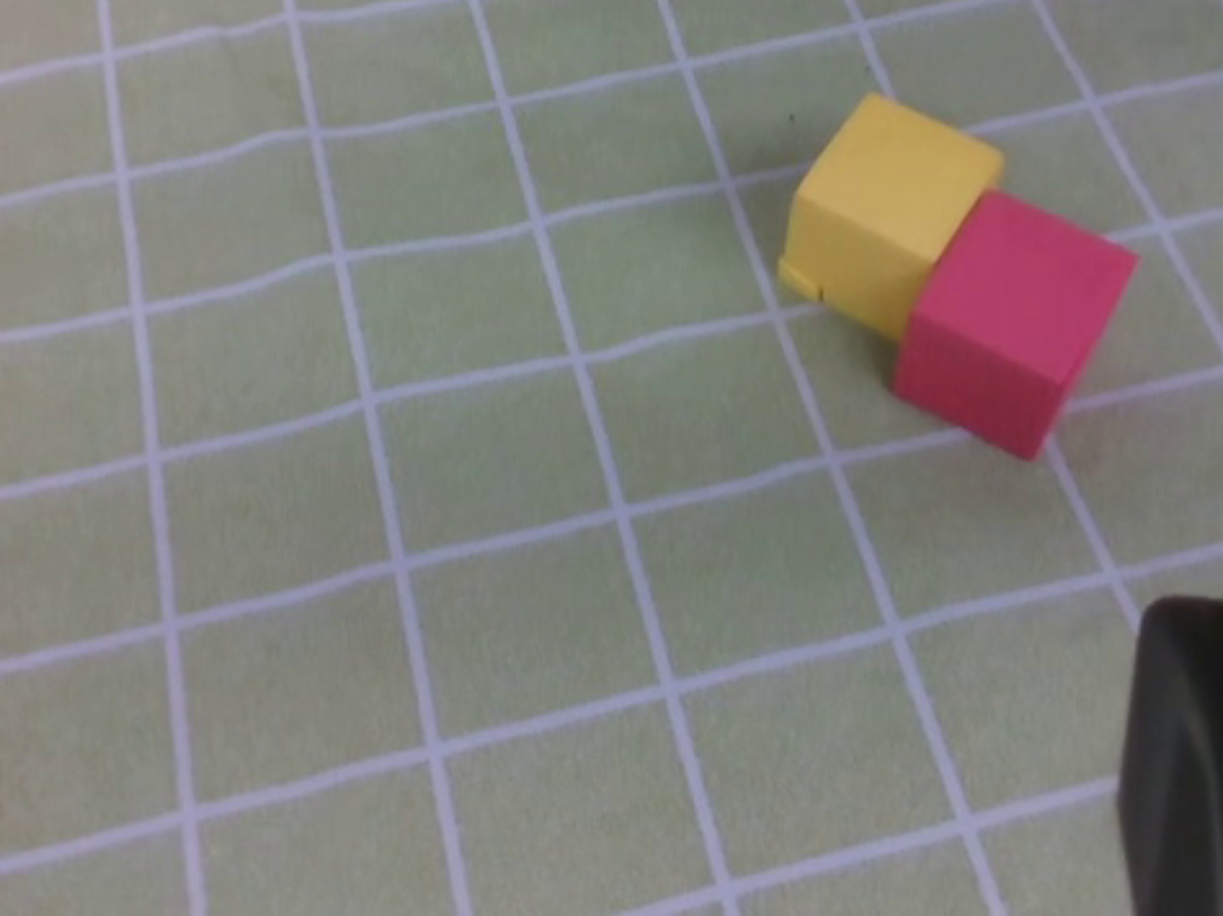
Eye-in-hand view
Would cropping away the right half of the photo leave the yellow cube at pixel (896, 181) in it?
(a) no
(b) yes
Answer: a
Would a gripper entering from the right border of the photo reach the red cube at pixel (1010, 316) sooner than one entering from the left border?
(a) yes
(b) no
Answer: a
